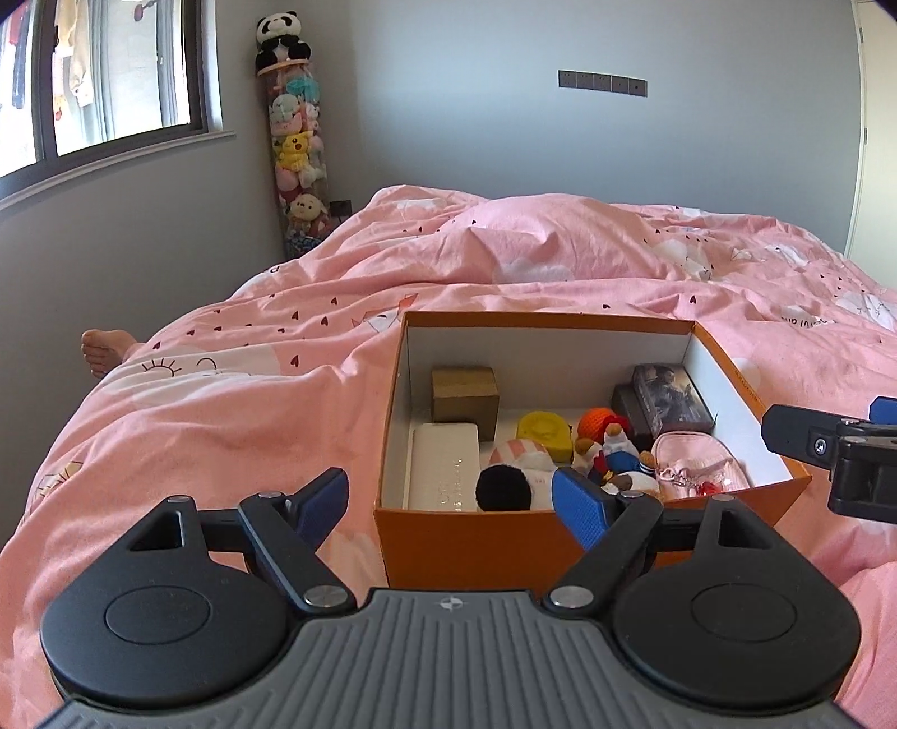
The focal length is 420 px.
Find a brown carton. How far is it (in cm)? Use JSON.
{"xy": [465, 392], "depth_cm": 36.9}
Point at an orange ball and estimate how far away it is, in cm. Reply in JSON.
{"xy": [597, 421], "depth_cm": 36.5}
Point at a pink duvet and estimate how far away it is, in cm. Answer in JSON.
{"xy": [560, 258], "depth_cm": 66.8}
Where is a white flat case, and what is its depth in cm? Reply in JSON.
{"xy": [442, 471], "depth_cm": 33.7}
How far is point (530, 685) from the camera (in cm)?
4.3
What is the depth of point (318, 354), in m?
0.485
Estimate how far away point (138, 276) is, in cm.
111.4
